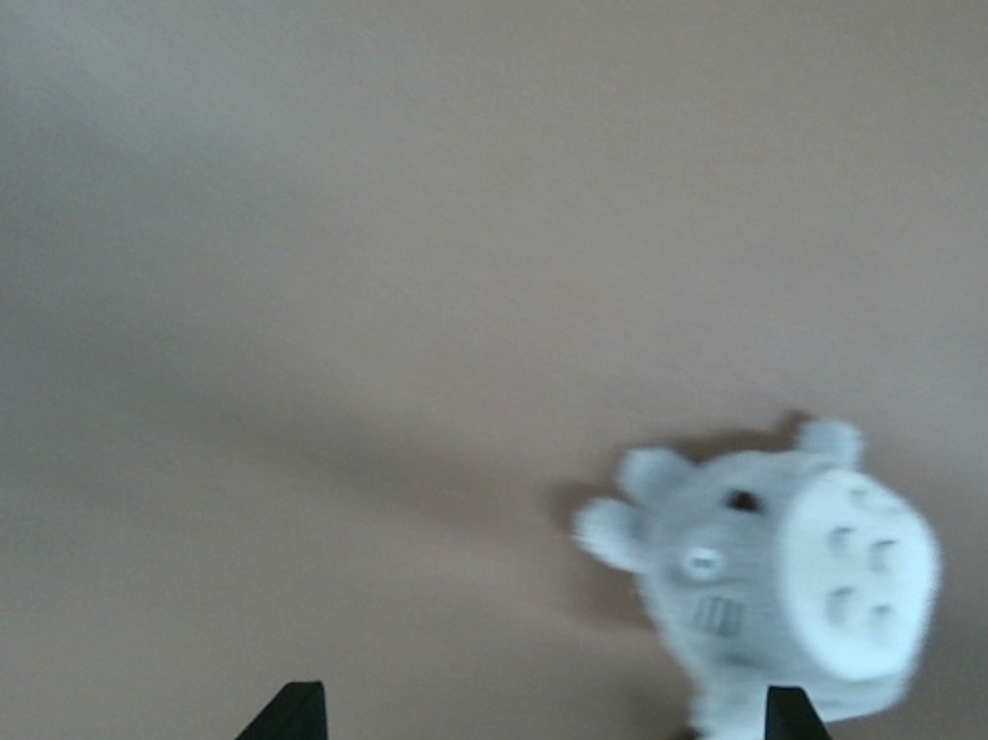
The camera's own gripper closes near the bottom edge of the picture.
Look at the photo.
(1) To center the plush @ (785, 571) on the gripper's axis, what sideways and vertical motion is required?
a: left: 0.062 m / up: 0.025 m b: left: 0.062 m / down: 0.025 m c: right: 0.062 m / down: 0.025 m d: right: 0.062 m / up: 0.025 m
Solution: d
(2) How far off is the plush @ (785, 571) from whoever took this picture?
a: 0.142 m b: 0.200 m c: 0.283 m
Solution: b
